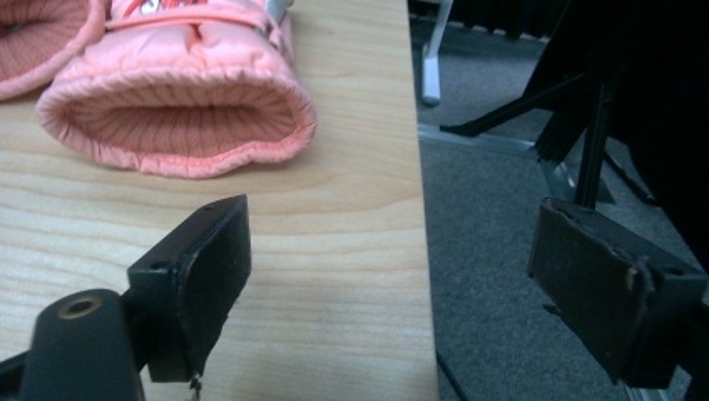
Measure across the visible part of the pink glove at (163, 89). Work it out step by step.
Physical size ≈ 8.8 cm
Endpoints: (45, 89), (303, 89)
Size in the image = 303 - 45 = 258 px
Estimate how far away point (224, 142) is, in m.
0.15
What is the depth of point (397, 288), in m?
0.14
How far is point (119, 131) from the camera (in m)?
0.14
